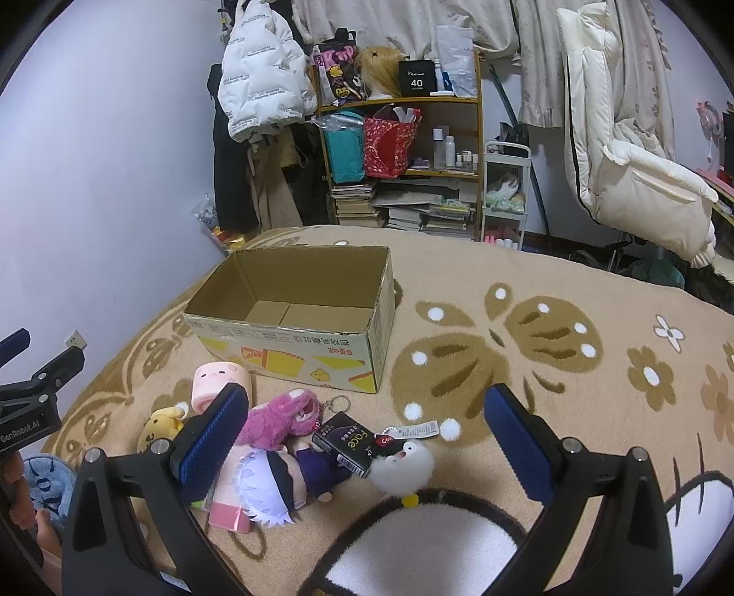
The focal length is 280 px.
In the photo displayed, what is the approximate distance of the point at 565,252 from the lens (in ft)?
3.986

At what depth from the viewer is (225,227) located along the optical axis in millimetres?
1188

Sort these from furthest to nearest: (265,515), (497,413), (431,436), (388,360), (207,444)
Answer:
(388,360)
(431,436)
(265,515)
(497,413)
(207,444)

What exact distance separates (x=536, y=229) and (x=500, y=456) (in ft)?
4.523

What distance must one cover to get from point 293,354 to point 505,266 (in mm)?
420

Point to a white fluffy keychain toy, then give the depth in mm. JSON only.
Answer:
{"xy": [404, 466], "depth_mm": 216}

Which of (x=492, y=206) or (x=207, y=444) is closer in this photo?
(x=207, y=444)

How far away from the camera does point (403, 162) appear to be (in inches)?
40.83

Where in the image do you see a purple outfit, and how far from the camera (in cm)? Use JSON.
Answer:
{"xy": [319, 469], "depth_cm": 23.5}

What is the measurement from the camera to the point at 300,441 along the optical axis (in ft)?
0.937

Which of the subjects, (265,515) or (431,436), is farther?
(431,436)

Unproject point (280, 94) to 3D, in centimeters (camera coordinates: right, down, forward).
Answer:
(-30.7, -75.1, 77.6)

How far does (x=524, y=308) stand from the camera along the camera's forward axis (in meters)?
0.395

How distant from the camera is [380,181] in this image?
121.1 cm

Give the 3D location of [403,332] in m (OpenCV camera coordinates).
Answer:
(0.052, 0.040, 0.394)

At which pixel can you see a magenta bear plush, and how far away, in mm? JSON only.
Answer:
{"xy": [280, 417], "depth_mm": 252}

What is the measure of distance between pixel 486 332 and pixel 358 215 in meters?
1.030

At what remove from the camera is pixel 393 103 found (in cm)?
92.8

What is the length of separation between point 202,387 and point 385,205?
1.131 m

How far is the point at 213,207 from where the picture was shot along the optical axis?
1165mm
